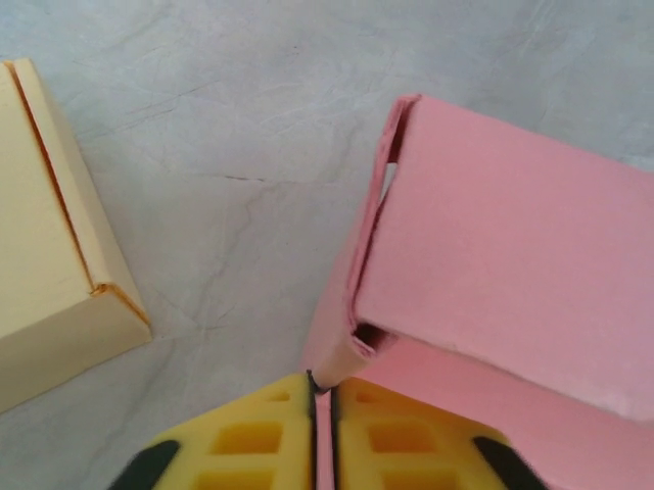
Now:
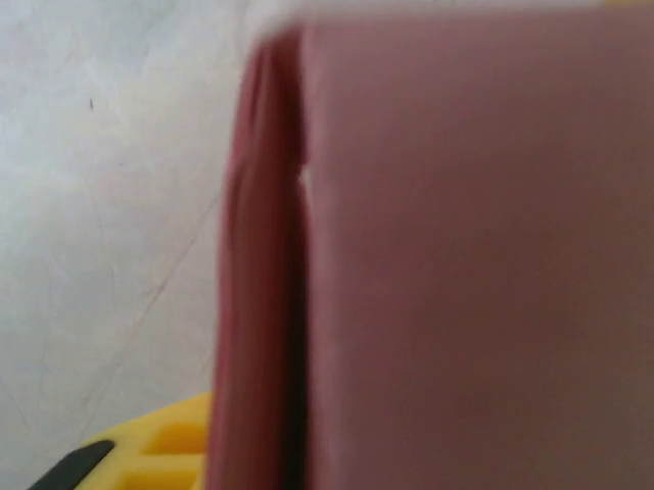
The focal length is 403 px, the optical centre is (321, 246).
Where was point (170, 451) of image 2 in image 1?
on the gripper
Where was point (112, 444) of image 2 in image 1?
on the gripper
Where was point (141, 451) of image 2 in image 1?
on the gripper
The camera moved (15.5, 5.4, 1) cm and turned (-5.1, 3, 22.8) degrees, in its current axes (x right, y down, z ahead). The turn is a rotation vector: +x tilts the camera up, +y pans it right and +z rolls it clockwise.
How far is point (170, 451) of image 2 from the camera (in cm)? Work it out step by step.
Match in image 1: it moves with the camera, so can't triangulate
Estimated depth ≈ 6.9 cm
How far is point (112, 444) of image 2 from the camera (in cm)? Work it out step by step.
Match in image 1: it moves with the camera, so can't triangulate
Estimated depth ≈ 6.2 cm
